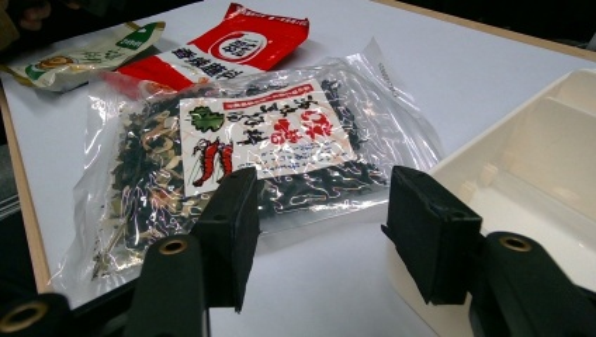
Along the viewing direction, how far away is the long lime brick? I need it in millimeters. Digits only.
Not found.
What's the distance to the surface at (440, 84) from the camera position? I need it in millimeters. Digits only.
312
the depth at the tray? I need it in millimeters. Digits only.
200
